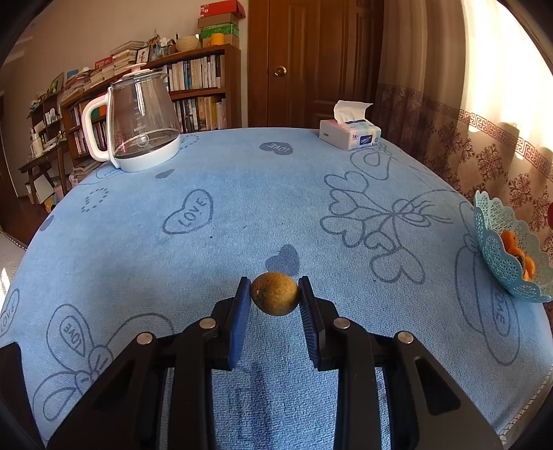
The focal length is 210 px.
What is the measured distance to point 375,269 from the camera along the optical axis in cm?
17.7

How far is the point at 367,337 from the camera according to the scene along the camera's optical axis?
0.220ft

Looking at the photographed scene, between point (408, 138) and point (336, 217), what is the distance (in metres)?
0.894

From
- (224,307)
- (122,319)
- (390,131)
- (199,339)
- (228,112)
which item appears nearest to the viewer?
(199,339)

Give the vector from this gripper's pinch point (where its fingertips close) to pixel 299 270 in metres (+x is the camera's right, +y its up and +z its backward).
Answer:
(0.021, -0.001, -0.047)

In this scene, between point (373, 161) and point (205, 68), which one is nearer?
point (373, 161)

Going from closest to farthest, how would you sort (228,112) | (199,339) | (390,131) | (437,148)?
(199,339) < (437,148) < (390,131) < (228,112)

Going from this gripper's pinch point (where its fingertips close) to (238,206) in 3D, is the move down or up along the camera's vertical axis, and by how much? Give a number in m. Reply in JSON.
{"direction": "up", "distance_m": 0.059}

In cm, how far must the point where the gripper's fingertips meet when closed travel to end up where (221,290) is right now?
5.3

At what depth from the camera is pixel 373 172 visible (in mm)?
325

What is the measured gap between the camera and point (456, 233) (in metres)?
0.217

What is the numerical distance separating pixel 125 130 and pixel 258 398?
42.9 cm

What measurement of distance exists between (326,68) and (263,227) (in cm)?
128.5

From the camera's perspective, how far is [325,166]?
331mm

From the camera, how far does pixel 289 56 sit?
0.970 m

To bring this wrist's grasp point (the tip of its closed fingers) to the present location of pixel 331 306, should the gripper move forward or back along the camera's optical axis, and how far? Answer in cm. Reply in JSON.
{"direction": "back", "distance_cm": 4.0}

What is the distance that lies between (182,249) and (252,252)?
0.068 meters

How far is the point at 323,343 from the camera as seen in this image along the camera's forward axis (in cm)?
7.1

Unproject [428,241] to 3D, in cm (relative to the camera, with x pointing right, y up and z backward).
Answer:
(18.2, -1.6, -20.4)

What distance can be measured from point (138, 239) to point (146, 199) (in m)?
0.079

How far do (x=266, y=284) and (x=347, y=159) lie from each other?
32.5cm

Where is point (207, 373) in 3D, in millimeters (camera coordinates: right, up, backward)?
(-22, -47, -55)

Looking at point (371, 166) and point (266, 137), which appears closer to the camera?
point (371, 166)

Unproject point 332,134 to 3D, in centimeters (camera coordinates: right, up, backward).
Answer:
(12.6, 20.3, -42.0)

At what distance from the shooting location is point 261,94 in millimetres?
1146

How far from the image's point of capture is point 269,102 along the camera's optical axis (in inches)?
46.33
